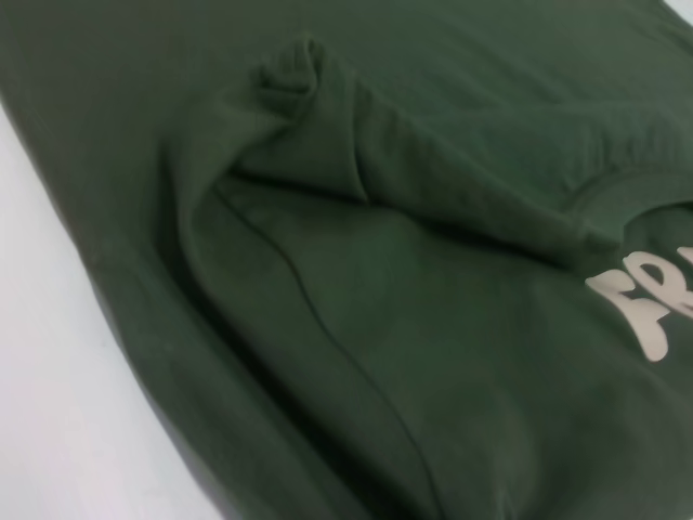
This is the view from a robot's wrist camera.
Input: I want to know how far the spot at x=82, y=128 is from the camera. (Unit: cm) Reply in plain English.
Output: The z-distance from the camera to the spot at x=82, y=128 is 23.8 cm.
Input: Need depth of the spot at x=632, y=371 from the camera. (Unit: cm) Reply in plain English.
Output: The spot at x=632, y=371 is at a depth of 27.2 cm.
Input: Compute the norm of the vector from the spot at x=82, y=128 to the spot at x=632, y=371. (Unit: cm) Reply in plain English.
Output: The distance separating the spot at x=82, y=128 and the spot at x=632, y=371 is roughly 23.3 cm.
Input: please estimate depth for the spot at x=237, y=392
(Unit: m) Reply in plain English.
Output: The distance from the camera to the spot at x=237, y=392 is 0.201 m.
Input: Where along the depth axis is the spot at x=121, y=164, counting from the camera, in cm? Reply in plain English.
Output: The z-distance from the camera to the spot at x=121, y=164 is 23.5 cm.
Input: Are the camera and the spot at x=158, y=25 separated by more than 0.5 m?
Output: No
